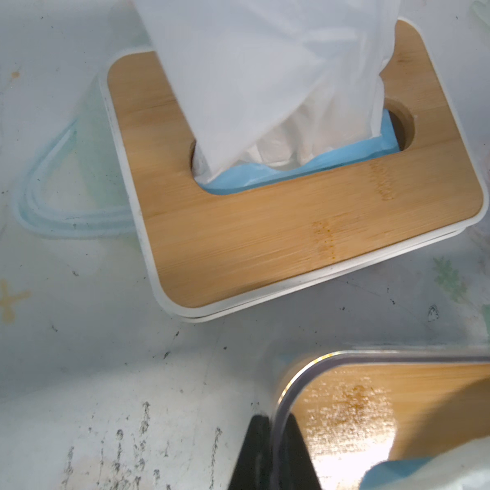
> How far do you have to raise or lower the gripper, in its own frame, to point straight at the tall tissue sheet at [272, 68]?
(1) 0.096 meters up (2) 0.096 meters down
1
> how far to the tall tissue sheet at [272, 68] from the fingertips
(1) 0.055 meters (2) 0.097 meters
2
